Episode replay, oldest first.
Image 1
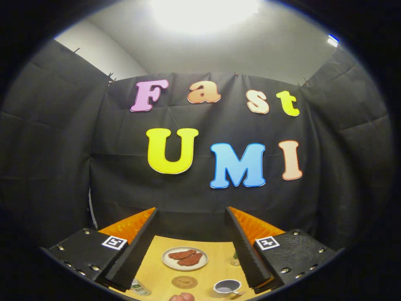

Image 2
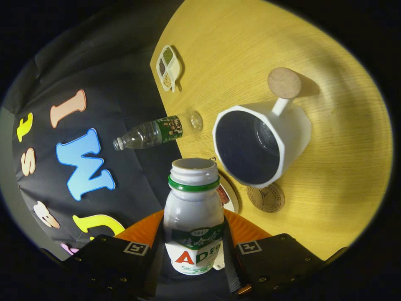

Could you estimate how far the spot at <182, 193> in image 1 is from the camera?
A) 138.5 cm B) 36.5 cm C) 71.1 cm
C)

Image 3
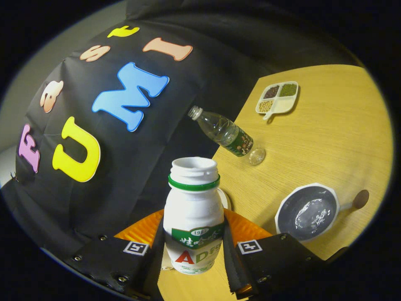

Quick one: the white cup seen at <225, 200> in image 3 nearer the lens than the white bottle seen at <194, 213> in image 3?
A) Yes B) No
B)

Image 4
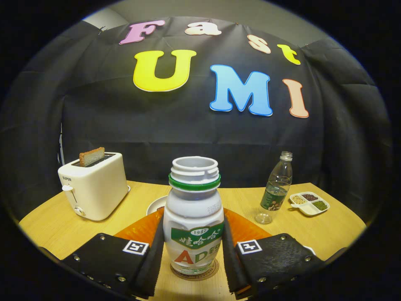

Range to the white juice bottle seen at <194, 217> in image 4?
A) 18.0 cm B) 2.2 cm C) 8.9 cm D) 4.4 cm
C)

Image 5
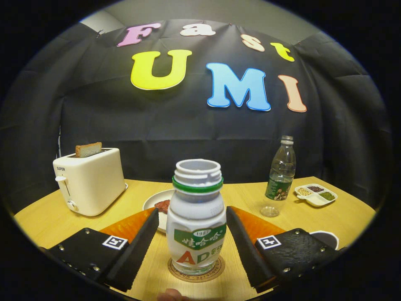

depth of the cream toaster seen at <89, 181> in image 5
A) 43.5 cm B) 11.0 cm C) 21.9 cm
C)

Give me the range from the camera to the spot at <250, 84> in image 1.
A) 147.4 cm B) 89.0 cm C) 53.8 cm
B)

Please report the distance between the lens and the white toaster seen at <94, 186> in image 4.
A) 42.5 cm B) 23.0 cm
B)

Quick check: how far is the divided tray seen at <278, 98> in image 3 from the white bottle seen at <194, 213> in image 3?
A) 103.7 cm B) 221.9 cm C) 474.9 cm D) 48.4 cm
D)

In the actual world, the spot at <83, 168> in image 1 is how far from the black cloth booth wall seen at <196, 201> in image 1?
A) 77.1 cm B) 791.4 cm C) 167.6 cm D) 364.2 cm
A)

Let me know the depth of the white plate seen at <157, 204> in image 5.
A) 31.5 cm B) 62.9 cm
A)

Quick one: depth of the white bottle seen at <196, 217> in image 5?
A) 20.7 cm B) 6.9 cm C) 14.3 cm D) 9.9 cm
D)

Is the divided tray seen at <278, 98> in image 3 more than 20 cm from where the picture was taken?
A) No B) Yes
B)

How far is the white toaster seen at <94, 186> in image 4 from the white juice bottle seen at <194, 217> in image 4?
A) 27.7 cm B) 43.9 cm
A)

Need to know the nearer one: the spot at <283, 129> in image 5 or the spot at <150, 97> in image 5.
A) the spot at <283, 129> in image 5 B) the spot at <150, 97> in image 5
B)

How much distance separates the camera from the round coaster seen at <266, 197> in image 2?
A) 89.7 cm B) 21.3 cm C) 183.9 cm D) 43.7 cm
B)

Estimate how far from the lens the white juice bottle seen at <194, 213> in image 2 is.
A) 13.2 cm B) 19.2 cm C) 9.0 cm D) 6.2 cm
C)

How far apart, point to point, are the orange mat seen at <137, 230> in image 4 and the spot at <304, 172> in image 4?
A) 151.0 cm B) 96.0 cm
B)

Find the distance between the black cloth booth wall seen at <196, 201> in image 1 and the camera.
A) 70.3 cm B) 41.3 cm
A)

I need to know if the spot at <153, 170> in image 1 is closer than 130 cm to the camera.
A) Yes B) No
A)

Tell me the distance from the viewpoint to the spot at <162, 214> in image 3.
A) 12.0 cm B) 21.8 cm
A)

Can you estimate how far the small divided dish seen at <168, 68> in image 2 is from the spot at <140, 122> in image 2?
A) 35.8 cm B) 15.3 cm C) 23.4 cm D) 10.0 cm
A)

